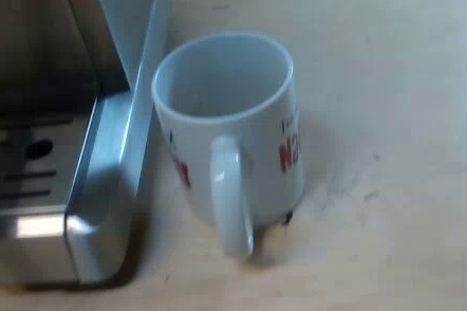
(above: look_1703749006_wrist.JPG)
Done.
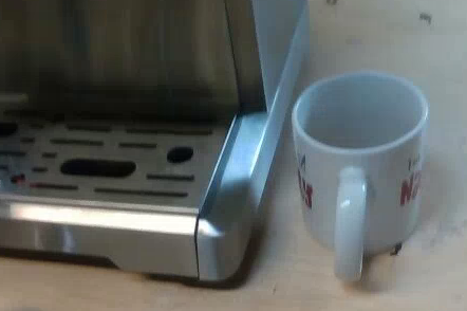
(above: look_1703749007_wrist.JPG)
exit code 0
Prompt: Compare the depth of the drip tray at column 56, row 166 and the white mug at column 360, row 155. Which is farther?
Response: My answer is the drip tray.

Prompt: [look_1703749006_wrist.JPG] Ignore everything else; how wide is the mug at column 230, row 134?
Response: I'd estimate 3.0 inches.

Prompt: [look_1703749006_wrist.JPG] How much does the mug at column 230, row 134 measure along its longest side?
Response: My estimate is 4.8 inches.

